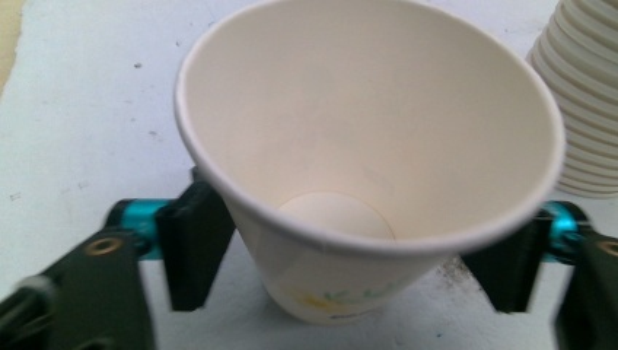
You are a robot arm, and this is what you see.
How far is the surface at (586, 171) to the cup at (365, 153)? Answer in inches.
=> 4.1 inches
Range to the cup at (365, 153)? Answer in inches.
=> 4.3 inches
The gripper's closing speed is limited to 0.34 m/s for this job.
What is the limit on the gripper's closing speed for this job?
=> 0.34 m/s
Can you tell if the surface at (413, 321) is closer to the camera than the surface at (586, 171)? Write 1 for yes and 0 for no.
=> 1
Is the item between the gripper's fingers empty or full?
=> Empty
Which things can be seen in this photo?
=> A paper cup between two black and teal gripper fingers, a stack of cups, and a pale, marked surface are in view.
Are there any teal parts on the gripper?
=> Yes, there are teal parts on both sides of the gripper.
